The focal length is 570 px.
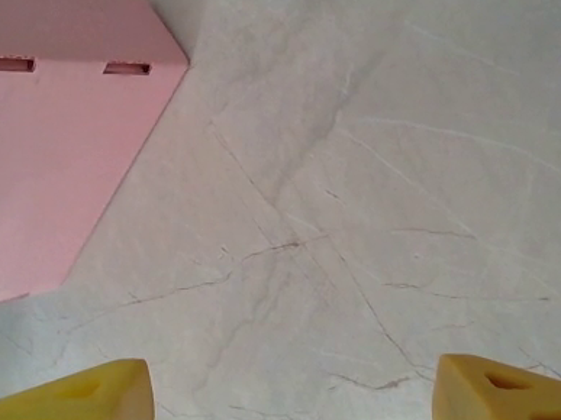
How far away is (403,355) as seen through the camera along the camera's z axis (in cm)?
17.4

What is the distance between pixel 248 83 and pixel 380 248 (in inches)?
2.97

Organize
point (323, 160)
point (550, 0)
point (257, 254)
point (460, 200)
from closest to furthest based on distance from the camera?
1. point (550, 0)
2. point (460, 200)
3. point (323, 160)
4. point (257, 254)

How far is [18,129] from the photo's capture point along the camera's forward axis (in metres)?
0.189

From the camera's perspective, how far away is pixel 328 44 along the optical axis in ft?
0.584

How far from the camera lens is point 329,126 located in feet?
0.595

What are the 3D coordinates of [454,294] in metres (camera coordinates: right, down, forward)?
(0.049, 0.024, 0.161)

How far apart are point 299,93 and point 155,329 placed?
126 millimetres

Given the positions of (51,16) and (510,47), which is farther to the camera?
(51,16)

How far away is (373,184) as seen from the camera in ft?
0.570

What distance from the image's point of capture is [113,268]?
0.876 feet

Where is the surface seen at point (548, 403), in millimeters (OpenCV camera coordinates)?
(34, 25, 74)

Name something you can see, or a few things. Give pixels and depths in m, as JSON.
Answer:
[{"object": "box", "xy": [13, 144], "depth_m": 0.194}]

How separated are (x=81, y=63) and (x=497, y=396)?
0.524 feet

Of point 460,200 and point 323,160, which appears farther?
point 323,160

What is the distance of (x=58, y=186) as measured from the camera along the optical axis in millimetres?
230

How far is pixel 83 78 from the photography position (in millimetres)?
190

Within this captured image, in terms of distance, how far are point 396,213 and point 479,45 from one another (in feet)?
0.173
